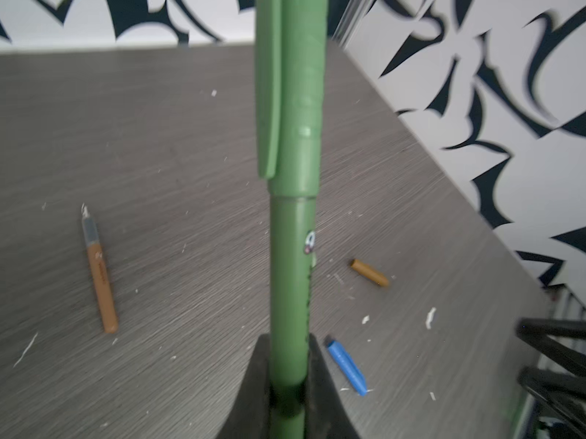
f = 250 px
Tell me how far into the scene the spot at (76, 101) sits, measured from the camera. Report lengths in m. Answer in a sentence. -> From where the picture was taken, the spot at (76, 101) is about 0.296 metres away.
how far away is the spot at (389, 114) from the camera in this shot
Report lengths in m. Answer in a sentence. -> The spot at (389, 114) has a depth from the camera of 0.560 metres.
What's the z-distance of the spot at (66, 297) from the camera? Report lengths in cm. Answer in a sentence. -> In camera coordinates, the spot at (66, 297) has a depth of 21.9 centimetres.
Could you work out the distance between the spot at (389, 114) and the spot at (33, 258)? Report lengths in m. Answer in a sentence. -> The actual distance between the spot at (389, 114) and the spot at (33, 258) is close to 0.627 metres.
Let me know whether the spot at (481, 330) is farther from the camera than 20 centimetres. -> yes
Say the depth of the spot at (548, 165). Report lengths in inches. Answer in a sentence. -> The spot at (548, 165) has a depth from the camera of 18.5 inches.
